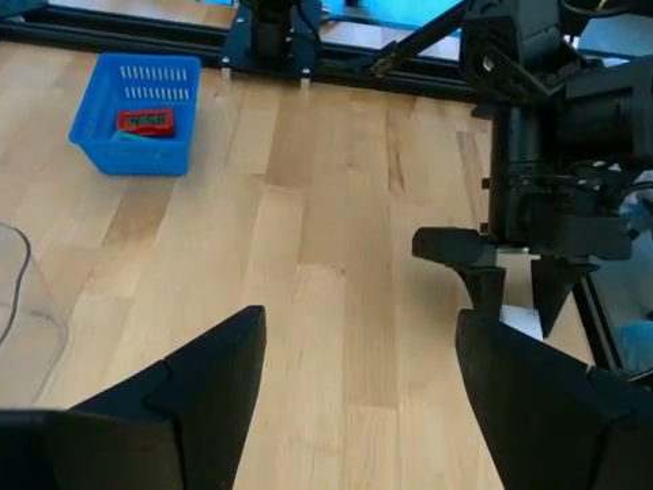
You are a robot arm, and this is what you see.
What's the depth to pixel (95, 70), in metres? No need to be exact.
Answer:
0.48m.
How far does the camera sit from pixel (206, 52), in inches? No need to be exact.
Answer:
24in.
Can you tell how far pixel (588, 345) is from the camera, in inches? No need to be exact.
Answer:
16in.
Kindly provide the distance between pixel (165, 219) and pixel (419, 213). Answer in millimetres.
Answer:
270mm.
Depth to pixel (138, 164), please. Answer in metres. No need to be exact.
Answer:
0.45m.
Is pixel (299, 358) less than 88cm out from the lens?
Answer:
Yes.
